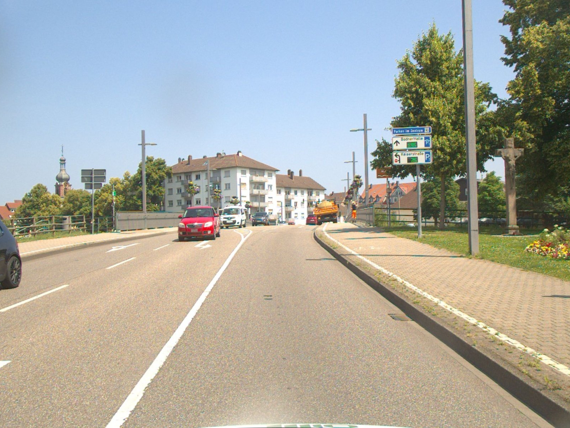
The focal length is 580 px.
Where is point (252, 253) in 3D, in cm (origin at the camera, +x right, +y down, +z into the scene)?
(-107, 123, 1872)

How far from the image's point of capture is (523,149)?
85.3 feet

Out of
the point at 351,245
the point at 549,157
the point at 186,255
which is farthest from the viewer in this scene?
the point at 549,157

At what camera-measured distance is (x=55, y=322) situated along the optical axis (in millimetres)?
7948

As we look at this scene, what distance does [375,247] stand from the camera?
18.8 m

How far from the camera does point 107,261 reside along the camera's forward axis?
17366mm

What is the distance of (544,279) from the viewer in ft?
34.0

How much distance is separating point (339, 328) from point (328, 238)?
16932 mm

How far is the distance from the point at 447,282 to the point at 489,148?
680 inches

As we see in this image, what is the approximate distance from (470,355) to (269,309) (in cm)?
338

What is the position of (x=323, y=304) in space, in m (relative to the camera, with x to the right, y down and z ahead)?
(0.63, 1.41, 9.44)

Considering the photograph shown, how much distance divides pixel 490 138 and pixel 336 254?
39.2ft

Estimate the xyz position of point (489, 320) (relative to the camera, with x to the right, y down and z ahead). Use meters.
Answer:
(2.57, 1.28, 7.26)

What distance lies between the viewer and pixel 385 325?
25.9 feet

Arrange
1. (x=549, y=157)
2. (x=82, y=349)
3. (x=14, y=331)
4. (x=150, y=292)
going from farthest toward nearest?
(x=549, y=157) > (x=150, y=292) > (x=14, y=331) > (x=82, y=349)

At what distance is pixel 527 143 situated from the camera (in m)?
25.8

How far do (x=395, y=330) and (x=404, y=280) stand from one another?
382 centimetres

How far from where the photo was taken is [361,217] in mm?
45457

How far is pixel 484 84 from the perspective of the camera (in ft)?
91.5

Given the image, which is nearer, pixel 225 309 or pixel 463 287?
pixel 225 309

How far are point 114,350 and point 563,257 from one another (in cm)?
1133

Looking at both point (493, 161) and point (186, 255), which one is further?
point (493, 161)

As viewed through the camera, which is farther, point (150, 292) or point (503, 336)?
point (150, 292)
